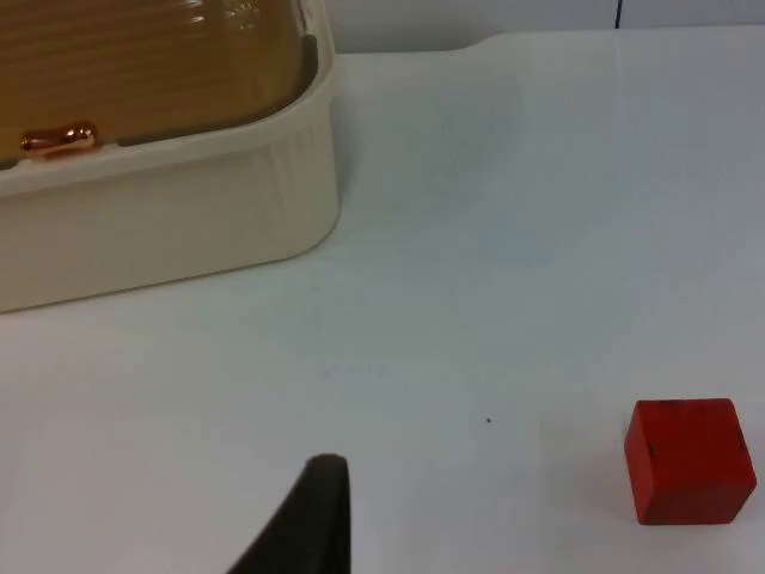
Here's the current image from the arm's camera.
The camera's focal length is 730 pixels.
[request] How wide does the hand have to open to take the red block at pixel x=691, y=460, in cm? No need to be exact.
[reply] 7 centimetres
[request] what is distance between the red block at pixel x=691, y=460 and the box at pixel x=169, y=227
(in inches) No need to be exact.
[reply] 14 inches
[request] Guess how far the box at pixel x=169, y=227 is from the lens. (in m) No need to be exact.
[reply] 0.50 metres
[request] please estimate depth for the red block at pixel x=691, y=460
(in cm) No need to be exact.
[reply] 37 centimetres
